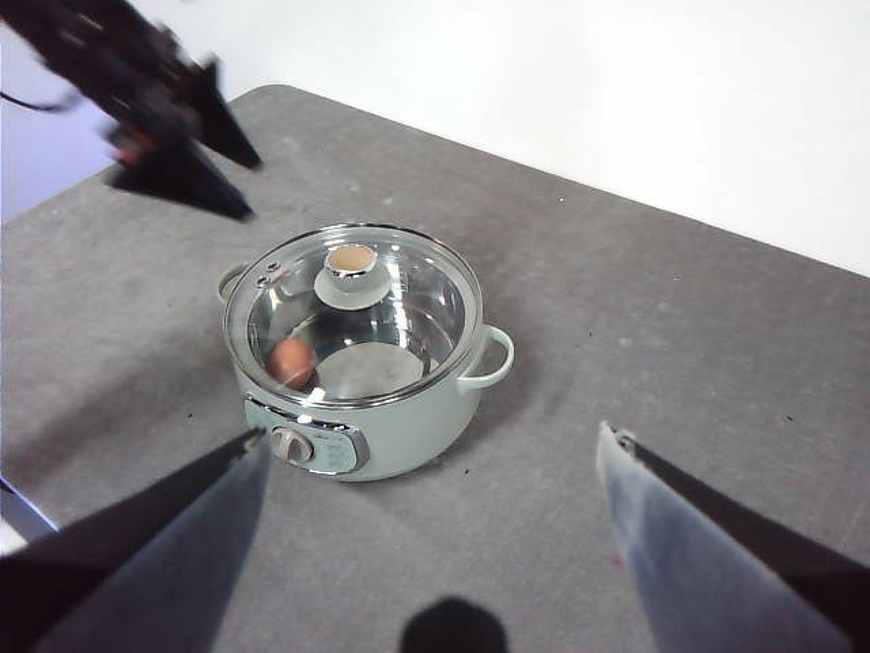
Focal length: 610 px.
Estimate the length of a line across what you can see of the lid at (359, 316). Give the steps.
Physical span ≈ 23.6 cm
Edges: (224, 316), (481, 316)
Apparent span = 481 - 224 = 257 px
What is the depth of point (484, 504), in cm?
58.0
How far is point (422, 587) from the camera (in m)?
0.53
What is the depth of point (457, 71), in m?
0.95
